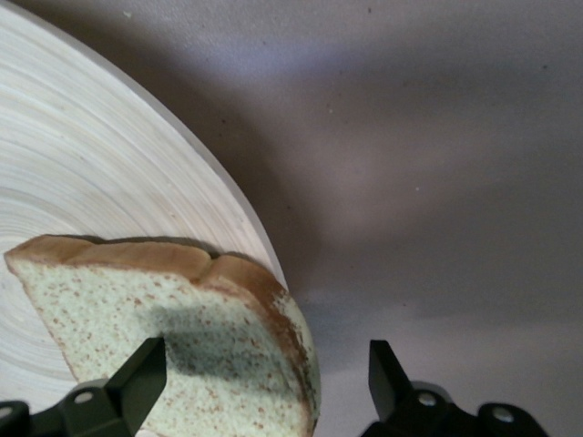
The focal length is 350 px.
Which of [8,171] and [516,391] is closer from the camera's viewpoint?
[8,171]

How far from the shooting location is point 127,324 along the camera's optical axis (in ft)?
0.500

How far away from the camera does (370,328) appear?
190mm

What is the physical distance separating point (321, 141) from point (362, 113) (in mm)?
20

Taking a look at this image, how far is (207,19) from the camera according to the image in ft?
0.445

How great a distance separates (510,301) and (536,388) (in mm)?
64

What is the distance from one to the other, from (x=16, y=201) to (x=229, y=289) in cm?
11.9

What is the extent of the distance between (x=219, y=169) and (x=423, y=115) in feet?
0.275

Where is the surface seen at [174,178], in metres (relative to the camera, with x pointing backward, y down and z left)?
(-0.132, -0.015, 0.045)

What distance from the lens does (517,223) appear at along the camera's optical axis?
0.511 feet

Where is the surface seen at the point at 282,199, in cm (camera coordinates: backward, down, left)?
(-16.5, -0.9, 0.5)

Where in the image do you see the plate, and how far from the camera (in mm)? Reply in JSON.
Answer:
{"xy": [90, 201], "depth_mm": 156}

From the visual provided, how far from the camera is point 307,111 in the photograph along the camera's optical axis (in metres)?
0.146

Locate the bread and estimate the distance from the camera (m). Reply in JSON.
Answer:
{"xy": [182, 336], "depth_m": 0.144}

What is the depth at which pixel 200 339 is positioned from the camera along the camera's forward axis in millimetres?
142

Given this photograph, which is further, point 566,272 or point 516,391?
point 516,391

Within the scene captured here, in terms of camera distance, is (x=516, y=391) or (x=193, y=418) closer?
(x=193, y=418)

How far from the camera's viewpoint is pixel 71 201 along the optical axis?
0.521 feet

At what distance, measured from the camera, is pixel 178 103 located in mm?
151
